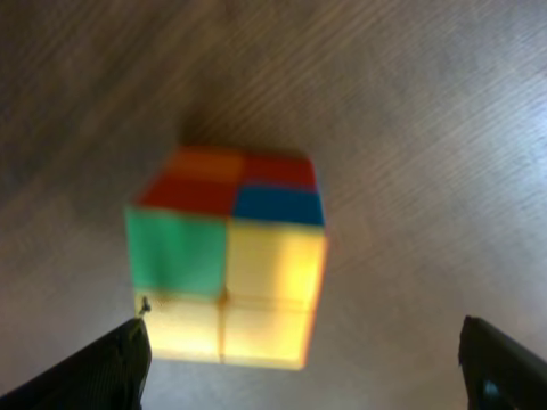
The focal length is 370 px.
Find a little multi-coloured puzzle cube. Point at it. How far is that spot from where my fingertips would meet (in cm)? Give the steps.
Where the fingertips would meet: at (294, 339), depth ~ 9.5 cm
Little multi-coloured puzzle cube: at (226, 216), depth ~ 9.4 cm
Ahead = object depth - fingertip depth = 9.4 - 9.5 = -0.1 cm
Right of the fingertips ~ -1.7 cm
Down from the fingertips ~ -3.1 cm
Total distance = sqrt(ahead**2 + right**2 + down**2) = sqrt((-0.1)**2 + (-1.7)**2 + (-3.1)**2) = 3.5 cm
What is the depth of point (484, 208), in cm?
14.7
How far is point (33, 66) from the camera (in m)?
0.122
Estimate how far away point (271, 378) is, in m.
0.191
